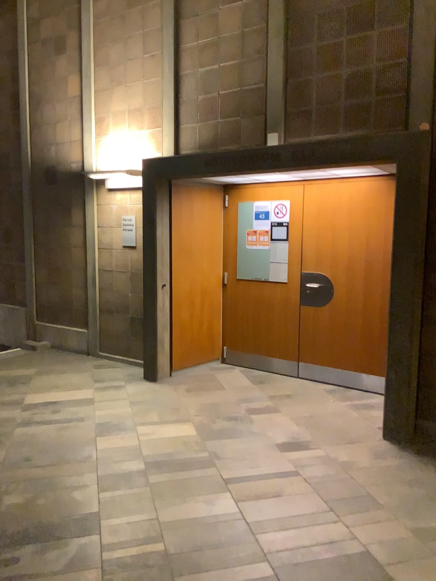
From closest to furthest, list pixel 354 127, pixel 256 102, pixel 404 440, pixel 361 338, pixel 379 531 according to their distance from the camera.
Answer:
1. pixel 379 531
2. pixel 404 440
3. pixel 354 127
4. pixel 256 102
5. pixel 361 338

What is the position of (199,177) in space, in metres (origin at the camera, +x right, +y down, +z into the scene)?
(-0.16, -0.99, 4.47)

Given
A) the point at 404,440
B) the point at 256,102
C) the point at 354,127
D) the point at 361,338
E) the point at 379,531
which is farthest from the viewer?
the point at 361,338

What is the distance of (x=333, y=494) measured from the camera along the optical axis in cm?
281

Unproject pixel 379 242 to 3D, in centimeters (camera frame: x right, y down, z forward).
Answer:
(152, -39, 451)

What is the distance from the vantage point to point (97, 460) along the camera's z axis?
315 cm

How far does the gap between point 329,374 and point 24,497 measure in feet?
10.3

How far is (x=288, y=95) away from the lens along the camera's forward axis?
4195 mm

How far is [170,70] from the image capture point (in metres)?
4.90

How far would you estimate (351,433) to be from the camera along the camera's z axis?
3.68m

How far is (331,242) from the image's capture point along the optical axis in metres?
4.80

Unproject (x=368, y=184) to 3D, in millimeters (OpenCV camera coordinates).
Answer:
(1432, -953, 4578)

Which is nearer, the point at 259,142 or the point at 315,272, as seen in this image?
the point at 259,142

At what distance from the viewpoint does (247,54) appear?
4395mm

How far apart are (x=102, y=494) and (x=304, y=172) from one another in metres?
2.79

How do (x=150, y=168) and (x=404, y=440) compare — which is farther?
(x=150, y=168)

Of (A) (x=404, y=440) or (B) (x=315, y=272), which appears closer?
(A) (x=404, y=440)

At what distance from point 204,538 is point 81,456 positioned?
46.1 inches

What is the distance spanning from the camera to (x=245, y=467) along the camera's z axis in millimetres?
3121

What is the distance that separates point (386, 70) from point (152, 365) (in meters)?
3.42

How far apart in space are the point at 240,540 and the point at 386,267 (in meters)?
2.92

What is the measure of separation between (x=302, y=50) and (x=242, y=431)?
3189mm

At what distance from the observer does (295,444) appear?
3473mm
